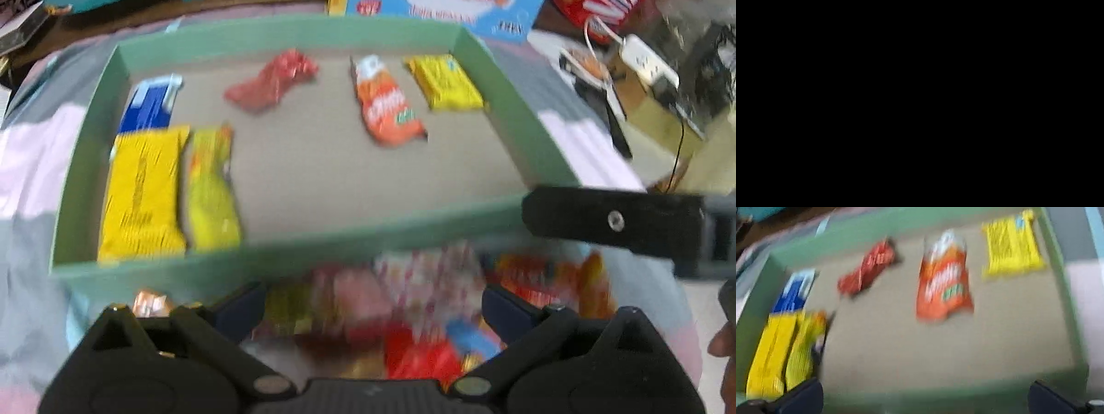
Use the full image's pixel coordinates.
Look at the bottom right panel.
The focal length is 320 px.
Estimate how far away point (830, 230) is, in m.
0.41
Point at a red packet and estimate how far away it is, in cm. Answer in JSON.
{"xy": [869, 269], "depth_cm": 37.6}
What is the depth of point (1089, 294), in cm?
27.4
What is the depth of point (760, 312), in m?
0.41
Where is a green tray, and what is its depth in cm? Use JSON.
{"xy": [1057, 263], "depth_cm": 25.4}
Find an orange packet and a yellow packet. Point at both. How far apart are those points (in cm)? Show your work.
Orange packet: at (944, 284), depth: about 32.6 cm
Yellow packet: at (1011, 245), depth: about 31.8 cm
Gap across the image: about 8.0 cm
Depth gap = 32.6 - 31.8 = 0.8 cm
Total distance = sqrt(gap across the image^2 + depth gap^2) = sqrt(8.0^2 + 0.8^2) = 8.0 cm
